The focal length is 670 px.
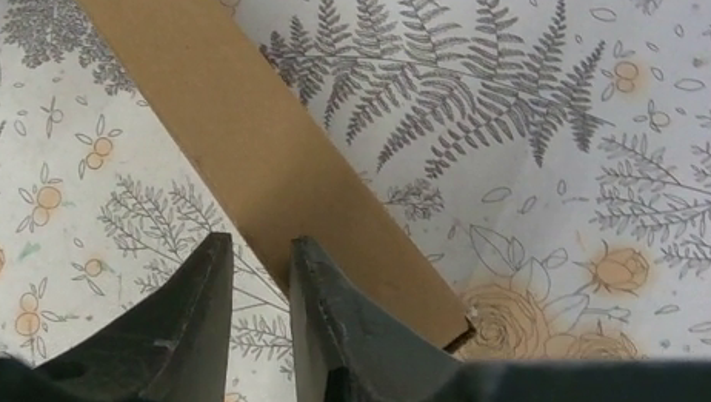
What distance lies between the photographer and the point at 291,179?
161mm

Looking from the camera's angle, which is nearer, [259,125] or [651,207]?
[259,125]

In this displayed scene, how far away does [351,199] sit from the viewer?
161mm

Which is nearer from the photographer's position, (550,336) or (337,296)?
(337,296)

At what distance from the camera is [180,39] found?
170 mm

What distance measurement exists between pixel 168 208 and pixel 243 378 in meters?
0.08

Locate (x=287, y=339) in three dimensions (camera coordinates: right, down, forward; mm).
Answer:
(-30, 60, 289)

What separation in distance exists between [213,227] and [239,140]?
14.4 cm

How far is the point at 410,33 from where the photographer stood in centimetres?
30.7

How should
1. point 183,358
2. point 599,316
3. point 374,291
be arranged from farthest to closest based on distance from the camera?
point 599,316
point 374,291
point 183,358

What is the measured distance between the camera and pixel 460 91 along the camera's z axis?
11.82 inches

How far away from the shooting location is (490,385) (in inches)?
1.38

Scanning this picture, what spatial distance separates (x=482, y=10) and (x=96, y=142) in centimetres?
19.2

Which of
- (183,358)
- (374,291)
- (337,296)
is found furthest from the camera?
(374,291)

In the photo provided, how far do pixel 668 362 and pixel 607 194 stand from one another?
0.27m

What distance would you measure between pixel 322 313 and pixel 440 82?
8.60 inches

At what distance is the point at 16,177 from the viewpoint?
313 mm

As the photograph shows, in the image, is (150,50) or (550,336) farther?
(550,336)

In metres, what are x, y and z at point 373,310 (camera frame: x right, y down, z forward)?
(0.002, 0.016, 0.101)

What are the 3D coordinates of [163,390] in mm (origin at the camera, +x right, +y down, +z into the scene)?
(-19, 19, 65)

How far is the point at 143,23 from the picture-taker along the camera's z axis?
0.565ft

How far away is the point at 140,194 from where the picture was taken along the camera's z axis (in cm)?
30.5

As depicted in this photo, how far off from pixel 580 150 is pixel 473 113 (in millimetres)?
46
